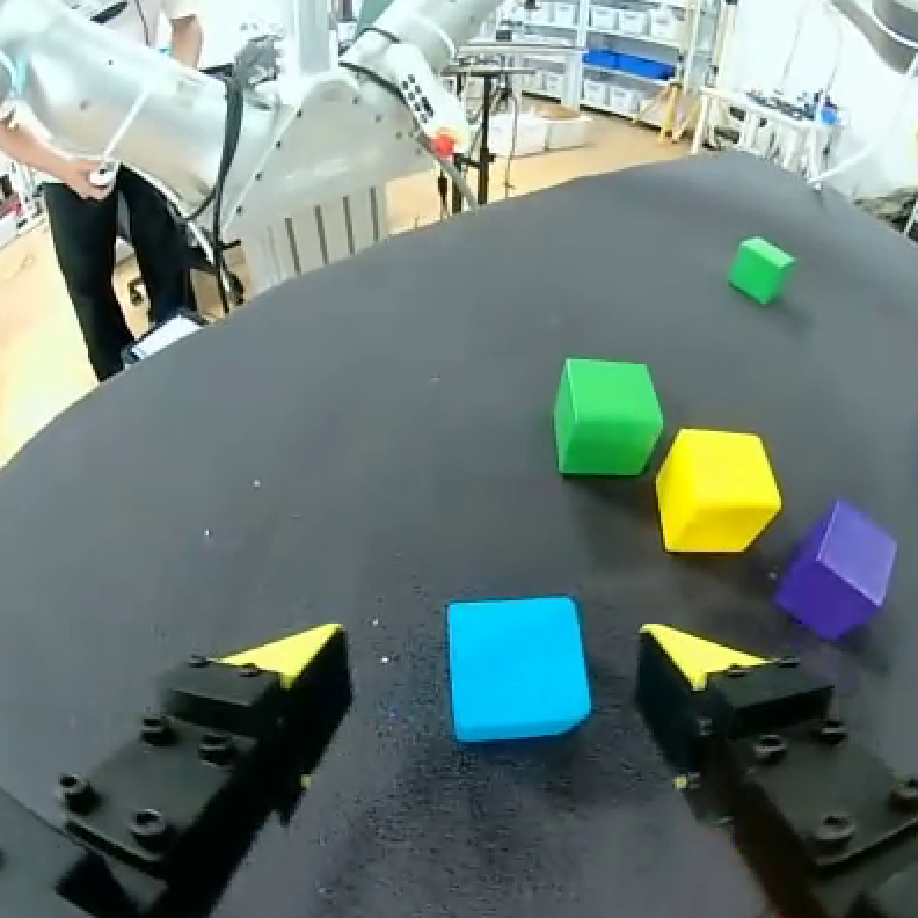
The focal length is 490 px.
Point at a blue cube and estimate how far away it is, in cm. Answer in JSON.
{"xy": [515, 666], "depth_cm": 9.9}
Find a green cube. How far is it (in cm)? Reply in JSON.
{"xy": [610, 411], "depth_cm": 15.3}
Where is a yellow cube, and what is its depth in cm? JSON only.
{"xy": [717, 487], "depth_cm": 13.5}
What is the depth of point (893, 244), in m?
0.423
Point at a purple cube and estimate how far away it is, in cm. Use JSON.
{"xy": [838, 571], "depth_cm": 11.9}
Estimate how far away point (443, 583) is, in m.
0.143
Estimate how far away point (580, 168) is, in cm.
270.1
